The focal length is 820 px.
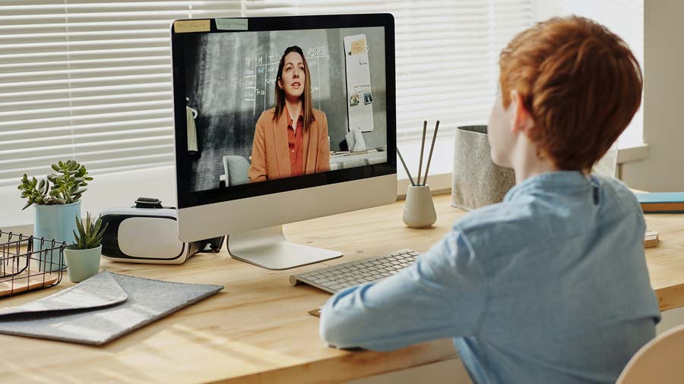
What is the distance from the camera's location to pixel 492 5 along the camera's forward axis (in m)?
2.72

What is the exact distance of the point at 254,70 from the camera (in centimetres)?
161

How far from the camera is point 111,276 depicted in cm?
158

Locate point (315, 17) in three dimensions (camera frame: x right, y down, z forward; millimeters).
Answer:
(-54, -364, 1696)

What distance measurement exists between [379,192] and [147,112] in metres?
0.69

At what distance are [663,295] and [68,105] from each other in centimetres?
145

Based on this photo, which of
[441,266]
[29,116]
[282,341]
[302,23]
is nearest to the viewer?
[441,266]

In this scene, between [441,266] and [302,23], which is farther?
[302,23]

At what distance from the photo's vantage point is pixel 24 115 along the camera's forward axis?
2.01 meters

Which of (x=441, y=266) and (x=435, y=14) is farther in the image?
(x=435, y=14)

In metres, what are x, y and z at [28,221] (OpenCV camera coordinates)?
(-0.77, 0.07, 2.00)

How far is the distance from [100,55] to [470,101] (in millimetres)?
1223

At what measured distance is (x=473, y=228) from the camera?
104 centimetres

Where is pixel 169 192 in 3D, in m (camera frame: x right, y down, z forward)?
(-0.46, 0.00, 2.20)

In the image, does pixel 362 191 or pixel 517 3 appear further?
pixel 517 3

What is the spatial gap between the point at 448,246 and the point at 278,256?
751mm

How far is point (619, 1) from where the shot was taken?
2770mm

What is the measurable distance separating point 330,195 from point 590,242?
0.78 meters

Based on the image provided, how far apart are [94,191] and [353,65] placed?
0.79 m

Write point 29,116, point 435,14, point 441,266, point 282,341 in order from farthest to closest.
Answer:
1. point 435,14
2. point 29,116
3. point 282,341
4. point 441,266

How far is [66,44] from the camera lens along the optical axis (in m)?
2.03

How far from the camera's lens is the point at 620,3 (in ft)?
9.07

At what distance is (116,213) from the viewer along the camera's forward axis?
1.75 meters
